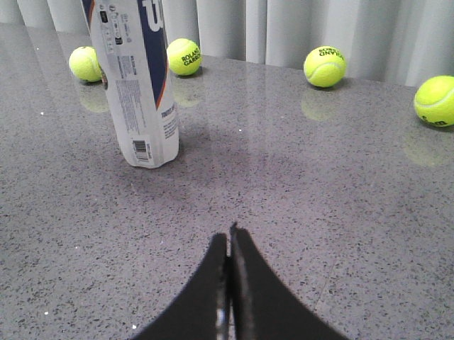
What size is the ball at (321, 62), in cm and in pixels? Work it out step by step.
Physical size ≈ 6.6 cm
Endpoints: (315, 49), (333, 84)
Size in the image = √((333 - 315)² + (84 - 49)²) = 39 px
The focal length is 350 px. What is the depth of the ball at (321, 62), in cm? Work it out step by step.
Depth = focal length × physical size / size in the image = 350 × 6.6 / 39 = 59.2 cm
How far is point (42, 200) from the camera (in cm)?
38.7
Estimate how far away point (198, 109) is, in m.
0.562
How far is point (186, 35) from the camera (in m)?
0.813
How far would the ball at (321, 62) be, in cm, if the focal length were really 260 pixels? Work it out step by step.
Depth = focal length × physical size / size in the image = 260 × 6.6 / 39 = 44.0 cm
